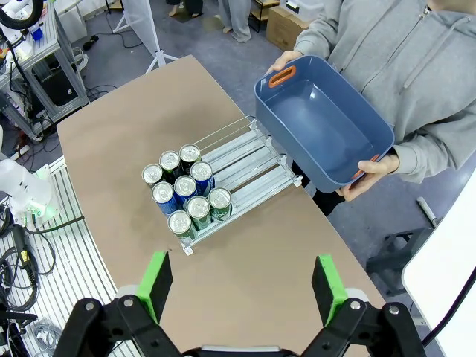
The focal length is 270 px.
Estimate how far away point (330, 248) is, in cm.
69.8
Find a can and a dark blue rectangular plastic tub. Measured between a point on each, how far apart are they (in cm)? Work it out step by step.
Can: pixel (197, 206), depth ≈ 58.4 cm
Dark blue rectangular plastic tub: pixel (309, 108), depth ≈ 61.7 cm
Offset across the image ≈ 35.3 cm
Depth offset = 61.7 − 58.4 = 3.3 cm
Straight-line distance = √(offset across the image² + depth offset²) = √(35.3² + 3.3²) = 35.5 cm
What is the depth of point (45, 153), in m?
1.706
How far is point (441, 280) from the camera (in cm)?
66.4
